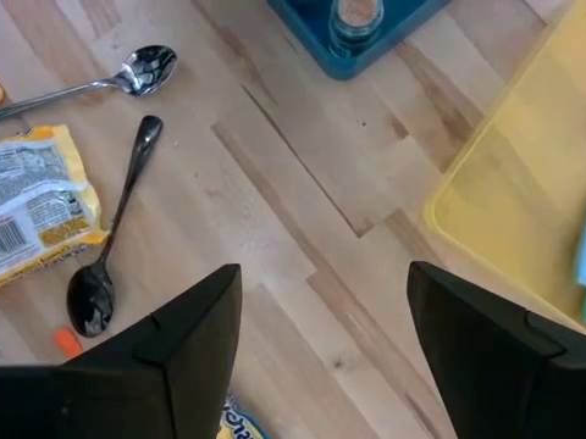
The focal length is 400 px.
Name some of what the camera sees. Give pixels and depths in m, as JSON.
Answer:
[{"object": "yellow tray", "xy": [518, 194], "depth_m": 0.324}]

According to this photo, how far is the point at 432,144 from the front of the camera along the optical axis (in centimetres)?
33.1

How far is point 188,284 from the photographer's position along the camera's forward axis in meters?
0.346

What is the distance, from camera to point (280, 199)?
1.119ft

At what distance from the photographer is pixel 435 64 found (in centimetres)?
33.3

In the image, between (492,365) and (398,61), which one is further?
(398,61)

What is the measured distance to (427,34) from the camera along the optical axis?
334 mm

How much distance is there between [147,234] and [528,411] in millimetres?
329

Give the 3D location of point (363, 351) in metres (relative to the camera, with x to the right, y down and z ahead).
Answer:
(0.059, 0.111, 0.333)

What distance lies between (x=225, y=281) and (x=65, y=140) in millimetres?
312

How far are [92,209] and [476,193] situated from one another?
32.2 centimetres

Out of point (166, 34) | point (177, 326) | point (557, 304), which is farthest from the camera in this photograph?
point (166, 34)

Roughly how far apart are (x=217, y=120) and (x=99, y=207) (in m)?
0.127

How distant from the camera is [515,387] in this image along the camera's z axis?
69mm

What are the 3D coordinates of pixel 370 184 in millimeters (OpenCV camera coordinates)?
(65, -29, 335)

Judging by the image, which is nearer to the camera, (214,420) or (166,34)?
(214,420)

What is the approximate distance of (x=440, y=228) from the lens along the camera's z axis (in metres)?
0.329

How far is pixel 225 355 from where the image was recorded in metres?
0.090
